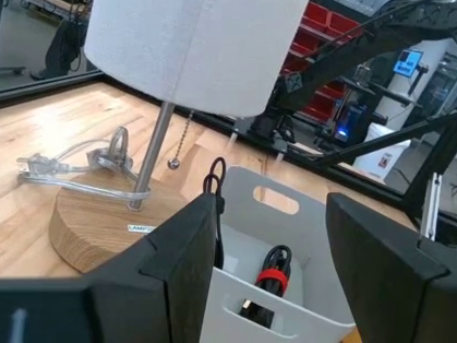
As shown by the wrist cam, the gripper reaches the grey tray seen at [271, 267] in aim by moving down.
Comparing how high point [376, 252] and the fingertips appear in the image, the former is lower.
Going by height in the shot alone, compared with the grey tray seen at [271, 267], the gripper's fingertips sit higher.
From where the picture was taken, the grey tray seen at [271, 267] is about 36.7 cm away.
